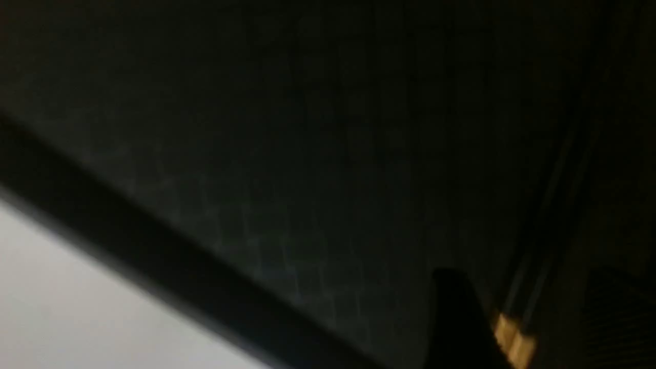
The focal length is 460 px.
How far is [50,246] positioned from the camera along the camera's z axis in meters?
0.104

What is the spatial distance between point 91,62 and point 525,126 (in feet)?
0.372

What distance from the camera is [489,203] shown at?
0.133 m

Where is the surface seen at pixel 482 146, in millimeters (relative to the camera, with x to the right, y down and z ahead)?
(42, -11, 127)

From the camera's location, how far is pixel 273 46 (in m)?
0.117

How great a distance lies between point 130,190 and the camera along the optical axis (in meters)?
0.128

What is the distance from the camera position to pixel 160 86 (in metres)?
0.120

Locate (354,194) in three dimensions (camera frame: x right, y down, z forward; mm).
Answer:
(8, 2, 131)

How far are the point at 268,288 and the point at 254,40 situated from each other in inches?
2.82

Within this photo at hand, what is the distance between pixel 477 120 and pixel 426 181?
2.1cm

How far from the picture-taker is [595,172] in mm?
131

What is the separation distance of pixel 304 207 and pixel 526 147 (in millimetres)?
63

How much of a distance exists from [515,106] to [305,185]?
60 mm

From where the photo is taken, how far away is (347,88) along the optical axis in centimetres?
12.1

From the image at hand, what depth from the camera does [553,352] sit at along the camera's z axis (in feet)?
0.495

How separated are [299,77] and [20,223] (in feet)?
0.237

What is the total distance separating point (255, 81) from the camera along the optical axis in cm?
12.0

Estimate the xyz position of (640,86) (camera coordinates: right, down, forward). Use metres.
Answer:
(0.083, -0.027, 0.123)
